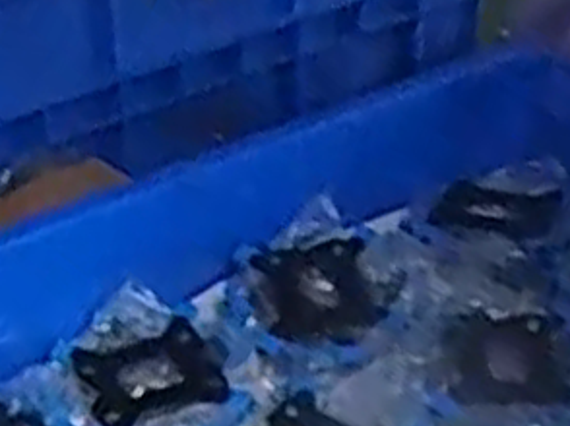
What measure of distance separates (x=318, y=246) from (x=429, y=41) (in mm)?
587

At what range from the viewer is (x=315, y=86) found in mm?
1293

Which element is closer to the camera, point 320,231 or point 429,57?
point 320,231

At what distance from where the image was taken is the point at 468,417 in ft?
2.380

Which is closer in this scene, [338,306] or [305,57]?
[338,306]

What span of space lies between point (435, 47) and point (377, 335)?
2.142ft

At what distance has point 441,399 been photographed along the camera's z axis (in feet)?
2.415

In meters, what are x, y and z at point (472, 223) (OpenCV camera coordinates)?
(0.120, 0.007, 0.877)

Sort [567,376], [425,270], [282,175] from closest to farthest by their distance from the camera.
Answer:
[567,376]
[425,270]
[282,175]

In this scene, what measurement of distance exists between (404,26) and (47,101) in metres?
0.399

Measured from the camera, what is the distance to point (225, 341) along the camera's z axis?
0.776m

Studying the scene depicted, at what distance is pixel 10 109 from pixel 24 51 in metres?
0.050

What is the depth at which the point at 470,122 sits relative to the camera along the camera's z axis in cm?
95.9

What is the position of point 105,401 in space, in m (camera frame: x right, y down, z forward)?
(-0.099, 0.104, 0.737)

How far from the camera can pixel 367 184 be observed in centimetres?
92.0

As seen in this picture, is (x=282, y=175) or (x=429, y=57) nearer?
(x=282, y=175)

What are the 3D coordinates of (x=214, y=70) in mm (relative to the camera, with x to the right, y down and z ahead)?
(-66, -133, 1244)

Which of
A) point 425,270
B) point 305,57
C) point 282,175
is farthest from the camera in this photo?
point 305,57

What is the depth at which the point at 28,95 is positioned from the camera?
110.0cm

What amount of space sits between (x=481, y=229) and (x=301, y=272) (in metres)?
0.132

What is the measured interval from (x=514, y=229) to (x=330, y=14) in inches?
18.05

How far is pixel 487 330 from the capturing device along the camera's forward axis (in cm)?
78.0

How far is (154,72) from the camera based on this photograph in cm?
119.7
